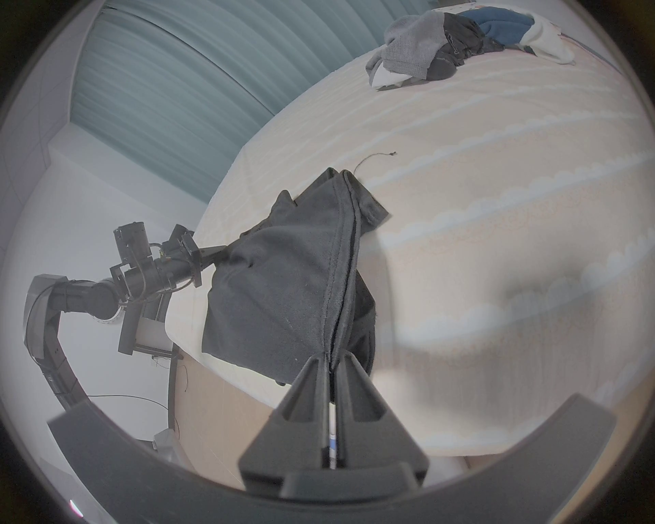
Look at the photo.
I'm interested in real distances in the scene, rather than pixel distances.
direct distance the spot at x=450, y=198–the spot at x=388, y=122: 17.2 centimetres.
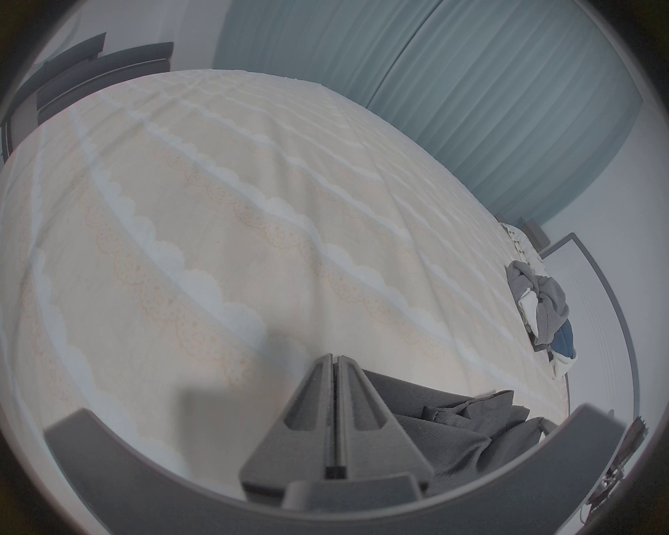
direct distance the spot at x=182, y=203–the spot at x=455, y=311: 25.6 centimetres.
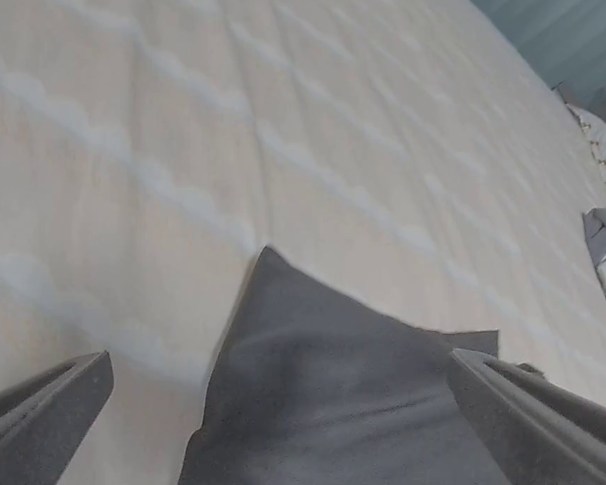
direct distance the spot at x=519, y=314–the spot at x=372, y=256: 21.3 centimetres.
